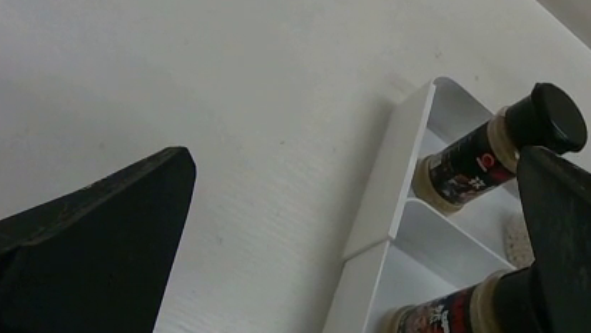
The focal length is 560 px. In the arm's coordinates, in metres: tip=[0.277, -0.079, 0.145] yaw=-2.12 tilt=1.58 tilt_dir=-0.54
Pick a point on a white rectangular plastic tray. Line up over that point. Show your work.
White rectangular plastic tray: pixel (407, 255)
Spot straight below the gripper: (162, 300)
Gap right in the image ~ 0.127 m
Gap up in the image ~ 0.052 m
Image right, in the arm's axes = (cos(yaw), sin(yaw)) = (cos(-2.12), sin(-2.12)) = (-0.522, -0.853)
Image up, in the arm's axes = (-sin(yaw), cos(yaw)) = (0.853, -0.522)
Move = gap right * image right + gap up * image up = 0.127 * (-0.522, -0.853) + 0.052 * (0.853, -0.522) = (-0.022, -0.135) m
New position = tip + move = (0.277, -0.079) + (-0.022, -0.135) = (0.255, -0.214) m
Distance to move = sqrt((-0.022)**2 + (-0.135)**2) = 0.137 m
Already lined up (within 0.02 m)? 0.137 >= 0.02, so no
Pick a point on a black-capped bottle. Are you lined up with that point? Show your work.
Black-capped bottle: pixel (474, 165)
Spot straight below the gripper: (162, 300)
Gap right in the image ~ 0.138 m
Gap up in the image ~ 0.091 m
Image right, in the arm's axes = (cos(yaw), sin(yaw)) = (cos(-2.12), sin(-2.12)) = (-0.522, -0.853)
Image up, in the arm's axes = (-sin(yaw), cos(yaw)) = (0.853, -0.522)
Move = gap right * image right + gap up * image up = 0.138 * (-0.522, -0.853) + 0.091 * (0.853, -0.522) = (0.006, -0.165) m
New position = tip + move = (0.277, -0.079) + (0.006, -0.165) = (0.283, -0.244) m
Distance to move = sqrt(0.006**2 + (-0.165)**2) = 0.165 m
Lined up (within 0.02 m)? 0.165 >= 0.02, so no
